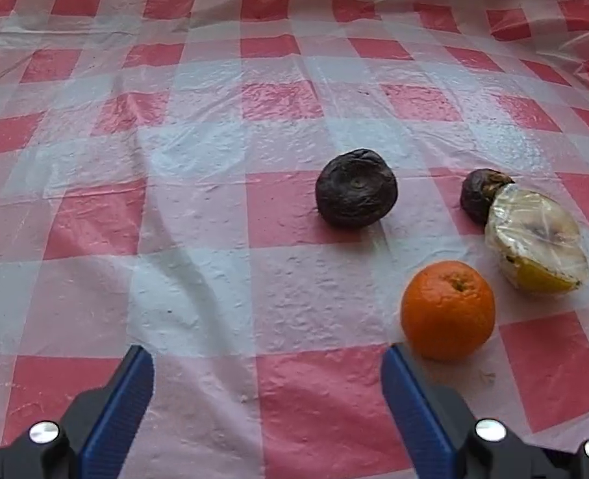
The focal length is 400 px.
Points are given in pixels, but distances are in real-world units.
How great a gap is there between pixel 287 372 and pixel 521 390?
10.5 centimetres

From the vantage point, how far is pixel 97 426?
74 millimetres

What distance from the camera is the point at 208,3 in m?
0.40

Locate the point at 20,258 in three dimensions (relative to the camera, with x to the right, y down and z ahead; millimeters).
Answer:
(-149, 9, 181)

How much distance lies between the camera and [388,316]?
17.1 cm

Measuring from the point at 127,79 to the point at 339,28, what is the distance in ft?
0.77

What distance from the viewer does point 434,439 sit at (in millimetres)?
76

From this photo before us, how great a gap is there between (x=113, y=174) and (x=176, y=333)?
0.12 metres

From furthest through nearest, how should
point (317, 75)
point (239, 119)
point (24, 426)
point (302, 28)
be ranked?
point (302, 28), point (317, 75), point (239, 119), point (24, 426)

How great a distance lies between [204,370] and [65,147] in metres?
0.20

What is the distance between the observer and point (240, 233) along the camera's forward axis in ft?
0.65

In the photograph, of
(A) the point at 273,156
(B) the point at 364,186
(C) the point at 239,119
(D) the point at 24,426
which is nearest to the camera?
(D) the point at 24,426

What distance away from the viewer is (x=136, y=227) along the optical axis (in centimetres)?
19.7

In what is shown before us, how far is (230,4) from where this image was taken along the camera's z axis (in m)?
0.40

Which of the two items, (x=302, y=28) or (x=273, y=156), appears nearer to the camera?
(x=273, y=156)

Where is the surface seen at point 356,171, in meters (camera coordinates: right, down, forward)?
(0.031, -0.034, 0.196)

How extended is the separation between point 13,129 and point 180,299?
235 millimetres

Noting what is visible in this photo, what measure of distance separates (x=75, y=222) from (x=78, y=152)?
0.07 m

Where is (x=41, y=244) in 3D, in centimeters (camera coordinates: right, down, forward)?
(-13.8, 0.2, 18.8)

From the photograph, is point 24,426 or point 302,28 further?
point 302,28

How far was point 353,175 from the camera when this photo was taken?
0.20 meters

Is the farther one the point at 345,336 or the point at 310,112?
the point at 310,112

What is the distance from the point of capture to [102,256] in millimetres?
185
